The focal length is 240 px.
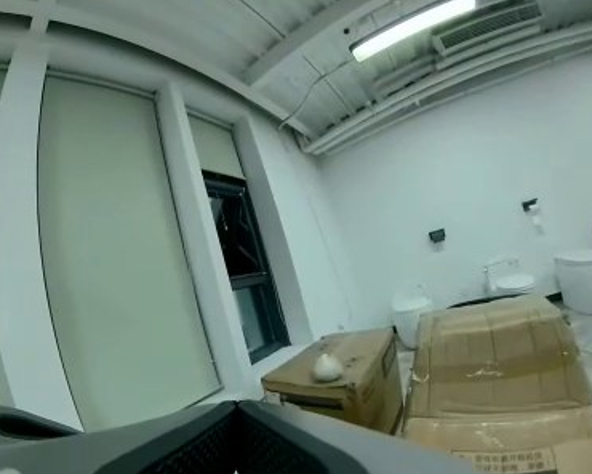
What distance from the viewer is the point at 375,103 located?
2570 millimetres

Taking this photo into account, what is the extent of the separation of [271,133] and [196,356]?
209.0 centimetres

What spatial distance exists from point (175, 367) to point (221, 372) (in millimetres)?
280

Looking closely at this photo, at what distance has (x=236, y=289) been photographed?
167.7 centimetres

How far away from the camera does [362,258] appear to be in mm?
2849

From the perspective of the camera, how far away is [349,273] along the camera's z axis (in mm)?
2786

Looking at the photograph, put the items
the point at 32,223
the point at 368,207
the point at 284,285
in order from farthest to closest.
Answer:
the point at 368,207, the point at 284,285, the point at 32,223

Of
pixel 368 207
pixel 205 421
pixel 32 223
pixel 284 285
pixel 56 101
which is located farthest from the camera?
pixel 368 207

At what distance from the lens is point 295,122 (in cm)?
263.3

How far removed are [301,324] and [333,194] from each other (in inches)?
69.48

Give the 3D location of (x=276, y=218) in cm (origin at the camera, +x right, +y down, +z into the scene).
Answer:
(-15.5, -14.8, 193.5)

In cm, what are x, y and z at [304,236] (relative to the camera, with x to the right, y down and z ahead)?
(7.7, -0.9, 214.4)

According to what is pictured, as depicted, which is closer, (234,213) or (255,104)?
(234,213)

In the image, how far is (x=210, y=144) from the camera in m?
1.838

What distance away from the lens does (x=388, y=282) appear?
8.852 feet

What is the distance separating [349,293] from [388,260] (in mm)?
582

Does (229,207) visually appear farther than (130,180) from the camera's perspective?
Yes

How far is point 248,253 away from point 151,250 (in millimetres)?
966

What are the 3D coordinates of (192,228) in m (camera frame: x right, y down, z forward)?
(-0.565, -0.062, 1.268)

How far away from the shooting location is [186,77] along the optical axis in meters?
1.568

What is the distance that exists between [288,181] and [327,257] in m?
0.798

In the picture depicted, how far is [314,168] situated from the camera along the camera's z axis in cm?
297.7

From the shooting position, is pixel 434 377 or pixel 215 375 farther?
pixel 215 375
